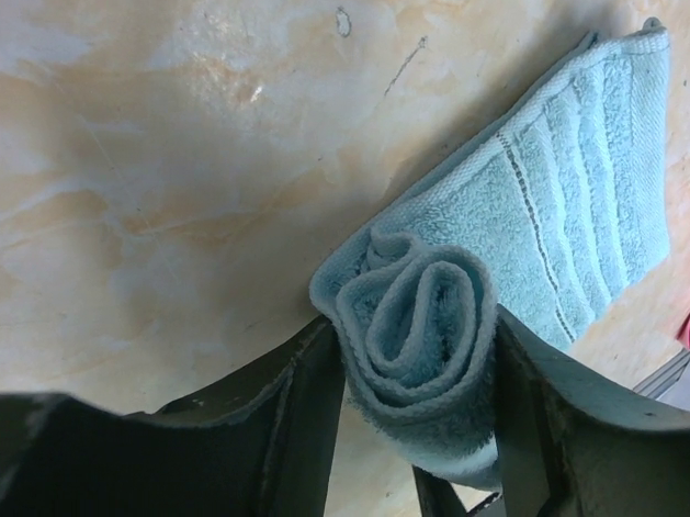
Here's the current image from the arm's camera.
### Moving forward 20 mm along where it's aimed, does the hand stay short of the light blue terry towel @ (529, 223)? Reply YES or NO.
YES

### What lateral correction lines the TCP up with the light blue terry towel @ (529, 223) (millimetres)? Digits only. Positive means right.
+43

